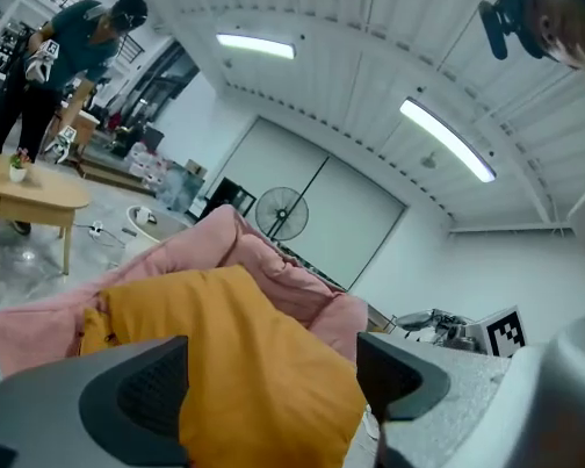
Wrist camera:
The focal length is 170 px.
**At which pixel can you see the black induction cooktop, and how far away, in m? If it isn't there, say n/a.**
n/a

